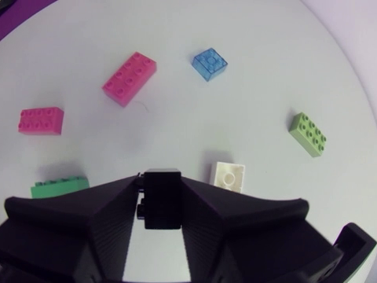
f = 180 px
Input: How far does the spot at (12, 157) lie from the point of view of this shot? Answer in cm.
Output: roughly 15.5 cm
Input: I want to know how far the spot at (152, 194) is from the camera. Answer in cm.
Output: roughly 9.6 cm
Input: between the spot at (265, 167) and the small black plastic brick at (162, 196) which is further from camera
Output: the spot at (265, 167)
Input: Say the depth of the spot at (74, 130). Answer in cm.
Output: roughly 18.0 cm
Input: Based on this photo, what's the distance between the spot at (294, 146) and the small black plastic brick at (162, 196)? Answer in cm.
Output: roughly 20.5 cm
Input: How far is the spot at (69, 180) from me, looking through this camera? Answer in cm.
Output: roughly 14.5 cm
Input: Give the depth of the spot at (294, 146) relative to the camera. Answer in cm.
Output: roughly 22.0 cm
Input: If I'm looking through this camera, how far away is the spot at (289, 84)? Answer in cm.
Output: roughly 23.9 cm
